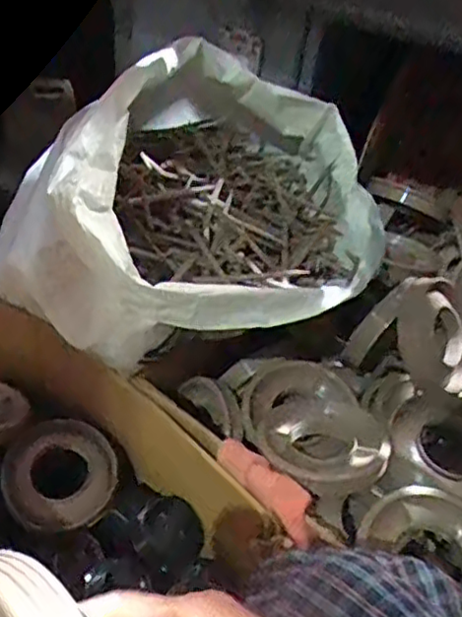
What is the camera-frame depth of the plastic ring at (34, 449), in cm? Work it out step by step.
Opposite edges: (0, 476), (118, 476)
Physical size parallel to the image plane ≈ 13.2 cm
Size in the image = 118 - 0 = 118 px
Focal length ≈ 660 px
Depth = focal length × physical size / size in the image = 660 × 13.2 / 118 = 73.8 cm
